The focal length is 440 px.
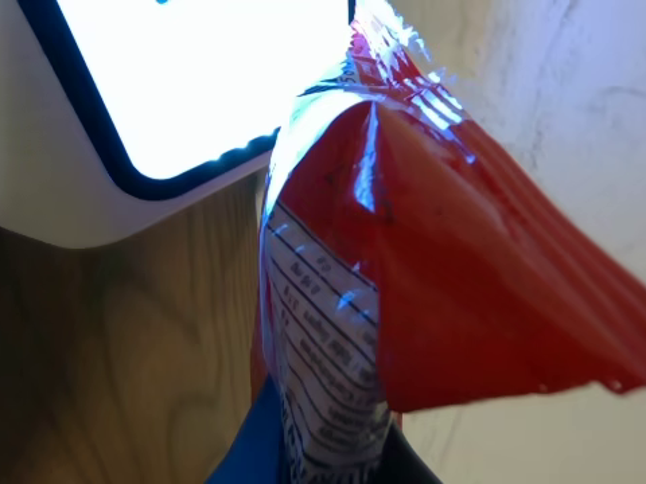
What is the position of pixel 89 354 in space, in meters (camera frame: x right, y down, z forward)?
(-0.113, 0.054, 0.207)

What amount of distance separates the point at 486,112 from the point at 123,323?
19.6 cm

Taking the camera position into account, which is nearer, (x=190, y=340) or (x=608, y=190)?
(x=608, y=190)

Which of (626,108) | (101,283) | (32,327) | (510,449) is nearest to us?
(626,108)

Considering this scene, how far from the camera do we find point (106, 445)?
0.797ft

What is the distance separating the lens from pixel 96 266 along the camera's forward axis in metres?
0.192

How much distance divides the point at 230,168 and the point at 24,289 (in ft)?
0.336

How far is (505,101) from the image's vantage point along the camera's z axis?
17.0cm

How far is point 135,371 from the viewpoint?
24.0 cm

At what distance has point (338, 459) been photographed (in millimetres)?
64

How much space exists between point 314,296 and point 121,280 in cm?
17.1

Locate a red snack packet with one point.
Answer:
(471, 269)

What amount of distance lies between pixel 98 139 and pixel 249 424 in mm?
76

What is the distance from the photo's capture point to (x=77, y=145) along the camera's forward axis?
3.93 inches

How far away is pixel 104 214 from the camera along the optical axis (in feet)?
0.374

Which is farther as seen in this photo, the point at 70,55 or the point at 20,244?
the point at 20,244

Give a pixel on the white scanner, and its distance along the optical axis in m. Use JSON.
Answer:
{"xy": [150, 93], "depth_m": 0.108}

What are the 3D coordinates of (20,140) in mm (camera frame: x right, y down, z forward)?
(-68, -23, 95)

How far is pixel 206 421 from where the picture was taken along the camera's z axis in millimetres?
334
